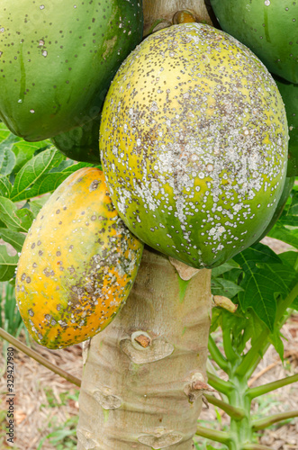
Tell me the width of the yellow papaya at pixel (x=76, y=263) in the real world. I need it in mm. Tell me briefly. Around 113 millimetres across.
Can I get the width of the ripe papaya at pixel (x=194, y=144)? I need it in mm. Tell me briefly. Just about 165 millimetres.
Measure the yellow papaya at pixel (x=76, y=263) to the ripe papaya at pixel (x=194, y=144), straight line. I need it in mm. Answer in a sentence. It's about 168 millimetres.
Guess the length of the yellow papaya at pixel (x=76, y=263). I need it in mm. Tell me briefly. 179 millimetres end to end.
